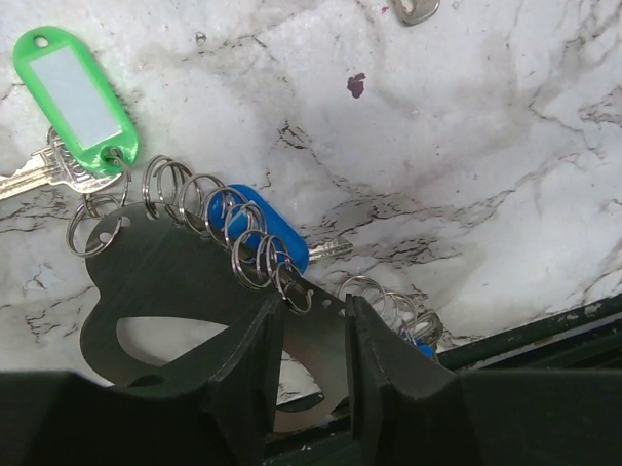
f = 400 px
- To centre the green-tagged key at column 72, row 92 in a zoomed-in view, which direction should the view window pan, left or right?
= left
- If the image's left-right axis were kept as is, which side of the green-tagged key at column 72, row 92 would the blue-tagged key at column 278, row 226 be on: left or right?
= right
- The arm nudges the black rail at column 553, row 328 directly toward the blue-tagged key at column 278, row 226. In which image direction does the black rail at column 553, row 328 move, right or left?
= left
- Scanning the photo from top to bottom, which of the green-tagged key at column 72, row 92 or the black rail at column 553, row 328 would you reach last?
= the black rail
